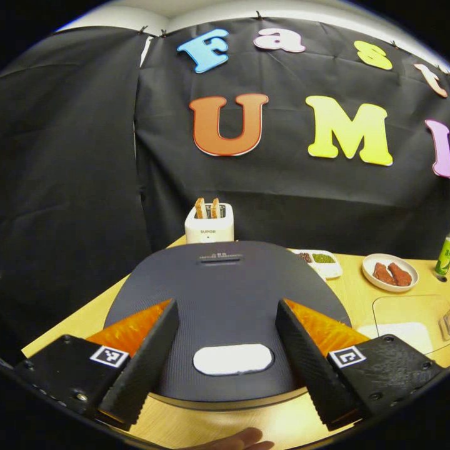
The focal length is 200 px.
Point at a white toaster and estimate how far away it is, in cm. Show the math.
Pixel: (209, 226)
Edge pixels: (185, 224), (234, 221)
Size in the image = √((234 - 185)² + (224 - 221)²) = 49 px
Physical size ≈ 11.7 cm
Distance from the camera = focal length · physical size / size in the image = 200 · 11.7 / 49 = 47.8 cm
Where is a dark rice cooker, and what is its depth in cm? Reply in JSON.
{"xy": [223, 287], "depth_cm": 18.4}
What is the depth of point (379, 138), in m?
0.509
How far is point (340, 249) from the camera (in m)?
0.693
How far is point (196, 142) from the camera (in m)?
0.696
